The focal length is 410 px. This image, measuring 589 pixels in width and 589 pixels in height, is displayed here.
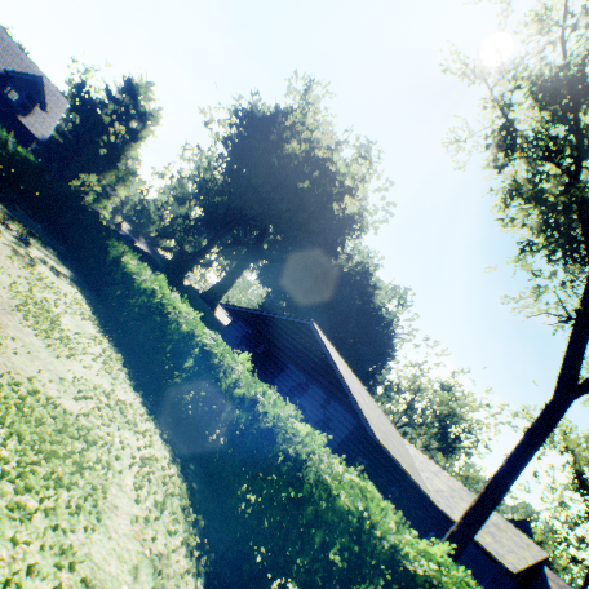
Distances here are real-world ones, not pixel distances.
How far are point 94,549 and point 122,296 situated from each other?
1266 cm

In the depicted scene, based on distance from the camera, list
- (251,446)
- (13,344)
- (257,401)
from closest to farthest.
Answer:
1. (13,344)
2. (251,446)
3. (257,401)

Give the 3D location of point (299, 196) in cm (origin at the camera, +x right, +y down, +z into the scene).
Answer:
(29, -1038, 4652)

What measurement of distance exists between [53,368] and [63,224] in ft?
65.6

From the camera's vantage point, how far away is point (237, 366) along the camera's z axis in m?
10.8

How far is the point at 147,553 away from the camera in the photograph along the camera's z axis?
5154mm

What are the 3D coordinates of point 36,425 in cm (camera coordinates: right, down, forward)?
(-342, 173, 506)

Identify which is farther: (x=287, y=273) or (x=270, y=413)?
(x=287, y=273)

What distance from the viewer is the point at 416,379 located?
225 feet

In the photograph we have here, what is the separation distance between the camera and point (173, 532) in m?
5.77

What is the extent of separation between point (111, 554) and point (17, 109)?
36837mm

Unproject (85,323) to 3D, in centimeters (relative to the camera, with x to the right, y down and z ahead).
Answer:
(-611, 86, 1157)

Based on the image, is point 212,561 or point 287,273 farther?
point 287,273

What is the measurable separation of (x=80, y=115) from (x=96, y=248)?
4868 centimetres

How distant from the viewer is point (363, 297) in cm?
5454

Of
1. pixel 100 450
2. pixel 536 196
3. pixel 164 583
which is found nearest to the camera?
pixel 164 583

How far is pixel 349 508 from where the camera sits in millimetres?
7448

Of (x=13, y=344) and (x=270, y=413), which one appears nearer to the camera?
(x=13, y=344)

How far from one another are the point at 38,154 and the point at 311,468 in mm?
70034

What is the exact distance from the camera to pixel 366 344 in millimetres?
58287

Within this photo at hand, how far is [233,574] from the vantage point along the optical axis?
735cm

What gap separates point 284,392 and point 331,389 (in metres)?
2.32

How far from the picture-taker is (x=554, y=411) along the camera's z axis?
13345 mm
